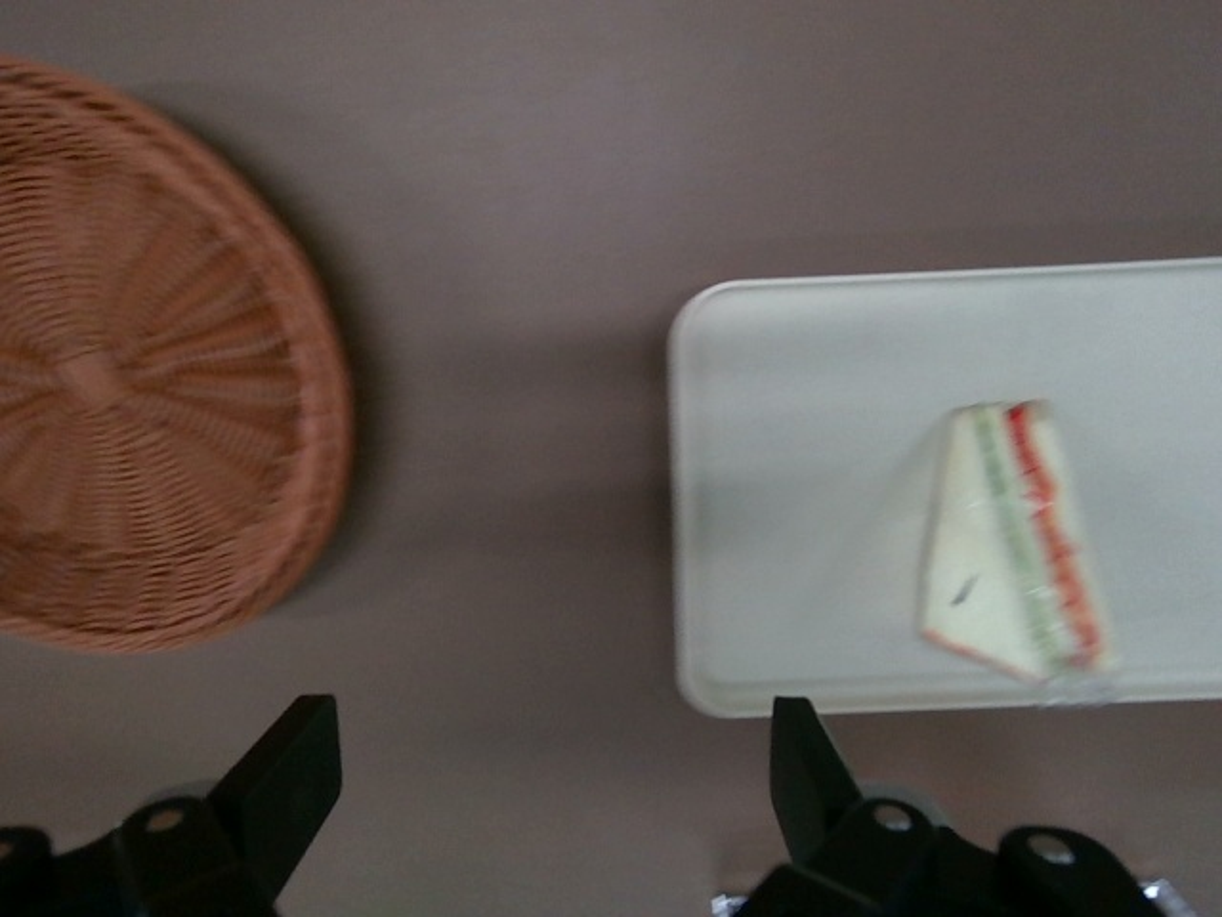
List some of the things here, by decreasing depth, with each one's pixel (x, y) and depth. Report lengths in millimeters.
white tray: [806, 413]; 410 mm
brown wicker basket: [176, 398]; 404 mm

